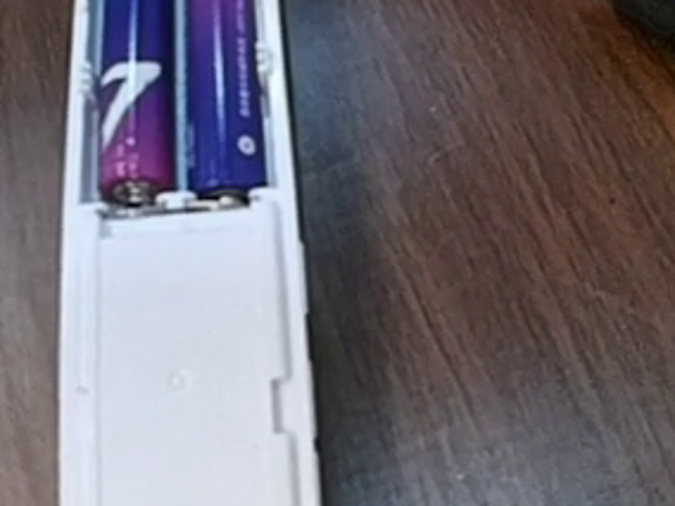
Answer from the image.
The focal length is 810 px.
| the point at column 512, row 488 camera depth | 4.2 inches |
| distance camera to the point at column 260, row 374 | 3.5 inches |
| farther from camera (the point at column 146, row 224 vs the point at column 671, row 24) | the point at column 671, row 24 |
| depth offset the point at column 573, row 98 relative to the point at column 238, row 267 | 1.2 inches |
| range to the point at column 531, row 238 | 4.6 inches |
